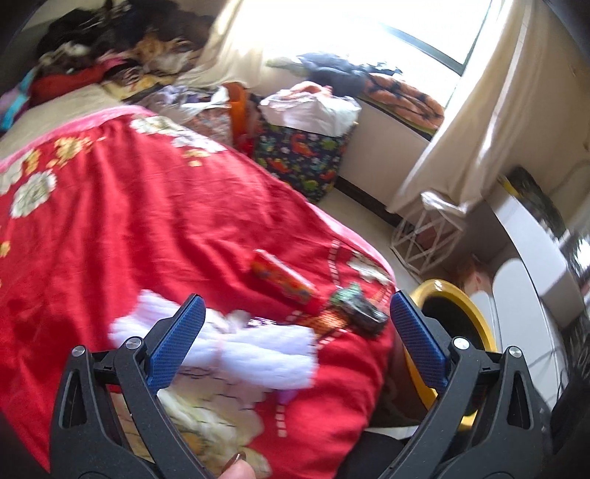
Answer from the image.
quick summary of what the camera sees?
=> A gripper is over a bed with a floral cover, with a fluffy white bundle and some small packets on it, and piles of clothes and a curtained window behind.
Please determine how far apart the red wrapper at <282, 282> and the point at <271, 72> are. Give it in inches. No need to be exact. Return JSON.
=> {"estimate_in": 64}
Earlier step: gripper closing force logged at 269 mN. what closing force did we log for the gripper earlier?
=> It was logged at 269 mN.
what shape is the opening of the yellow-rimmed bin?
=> It looks round.
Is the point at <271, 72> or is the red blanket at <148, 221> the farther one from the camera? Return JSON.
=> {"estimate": "point at <271, 72>"}
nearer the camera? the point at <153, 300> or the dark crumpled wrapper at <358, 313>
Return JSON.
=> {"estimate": "point at <153, 300>"}
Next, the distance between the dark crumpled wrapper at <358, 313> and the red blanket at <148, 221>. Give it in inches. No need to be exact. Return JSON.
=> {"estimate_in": 10}
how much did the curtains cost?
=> Can't tell from a photo.
